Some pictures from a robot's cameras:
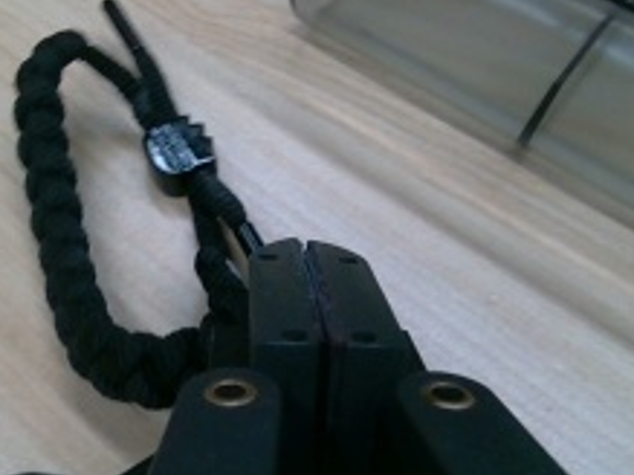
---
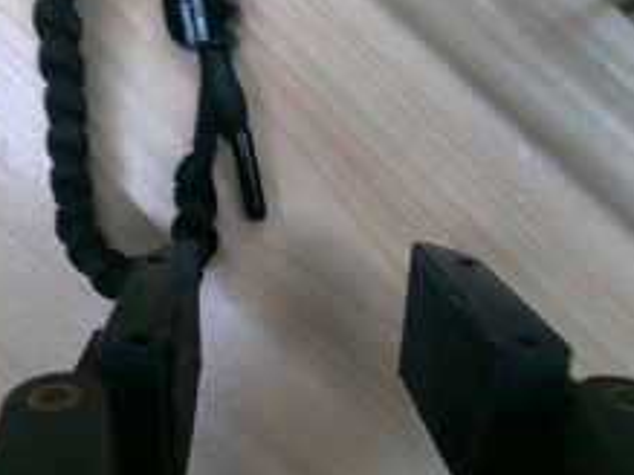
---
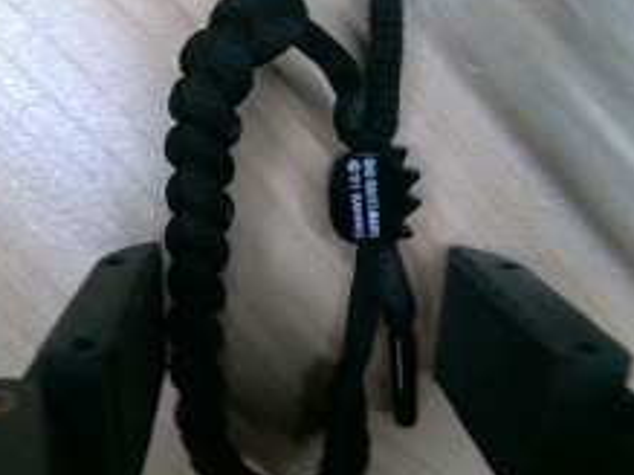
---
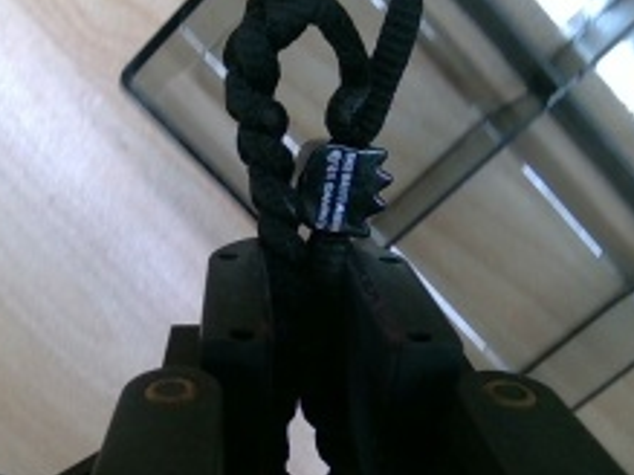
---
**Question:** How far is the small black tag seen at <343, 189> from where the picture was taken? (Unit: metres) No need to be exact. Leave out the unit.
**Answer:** 0.09

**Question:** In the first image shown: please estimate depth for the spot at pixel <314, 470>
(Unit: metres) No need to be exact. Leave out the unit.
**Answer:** 0.08

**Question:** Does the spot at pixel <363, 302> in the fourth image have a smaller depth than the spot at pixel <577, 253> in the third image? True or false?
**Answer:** True

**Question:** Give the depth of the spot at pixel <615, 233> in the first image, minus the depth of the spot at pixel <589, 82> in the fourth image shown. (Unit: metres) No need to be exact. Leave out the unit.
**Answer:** -0.02

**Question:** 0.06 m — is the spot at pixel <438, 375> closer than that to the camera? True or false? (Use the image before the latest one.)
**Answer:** False

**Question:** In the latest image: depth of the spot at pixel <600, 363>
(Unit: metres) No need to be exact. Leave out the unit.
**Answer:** 0.18

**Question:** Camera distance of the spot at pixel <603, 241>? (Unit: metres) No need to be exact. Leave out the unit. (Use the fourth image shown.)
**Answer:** 0.17

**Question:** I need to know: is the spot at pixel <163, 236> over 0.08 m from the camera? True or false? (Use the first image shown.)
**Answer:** True

